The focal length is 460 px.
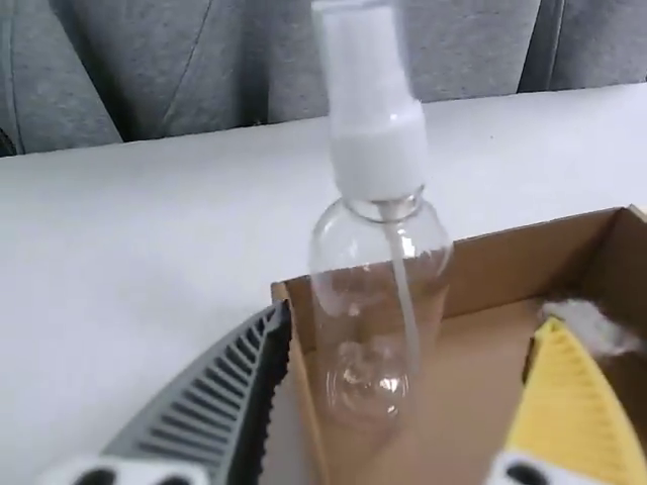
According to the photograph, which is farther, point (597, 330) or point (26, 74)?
point (26, 74)

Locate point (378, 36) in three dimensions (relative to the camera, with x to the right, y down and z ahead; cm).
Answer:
(1.3, -4.9, 10.8)

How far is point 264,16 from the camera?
288 millimetres

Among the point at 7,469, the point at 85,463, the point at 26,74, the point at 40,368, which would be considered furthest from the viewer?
the point at 26,74

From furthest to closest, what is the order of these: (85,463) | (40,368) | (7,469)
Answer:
(40,368)
(7,469)
(85,463)

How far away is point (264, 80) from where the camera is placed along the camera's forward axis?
12.70 inches

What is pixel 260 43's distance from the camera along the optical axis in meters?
0.303

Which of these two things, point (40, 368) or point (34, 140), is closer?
point (40, 368)

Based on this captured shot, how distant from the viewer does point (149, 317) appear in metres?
0.217

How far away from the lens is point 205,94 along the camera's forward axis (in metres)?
0.333

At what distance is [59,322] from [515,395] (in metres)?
0.205

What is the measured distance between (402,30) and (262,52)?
0.311ft

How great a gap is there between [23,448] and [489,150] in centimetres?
30.8

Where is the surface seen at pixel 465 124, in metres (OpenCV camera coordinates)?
(0.106, -0.088, 0.341)

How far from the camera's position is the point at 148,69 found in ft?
1.033

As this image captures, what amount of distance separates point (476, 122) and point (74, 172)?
0.288 m

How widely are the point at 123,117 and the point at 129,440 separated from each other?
321 millimetres

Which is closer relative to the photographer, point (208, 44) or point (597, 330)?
point (597, 330)

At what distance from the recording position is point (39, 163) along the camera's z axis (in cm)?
31.6

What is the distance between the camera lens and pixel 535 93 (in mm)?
376

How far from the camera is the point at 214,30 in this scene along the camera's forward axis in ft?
0.968

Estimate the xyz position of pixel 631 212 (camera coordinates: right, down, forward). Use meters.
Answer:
(0.129, -0.013, 0.192)

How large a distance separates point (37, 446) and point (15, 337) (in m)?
0.059
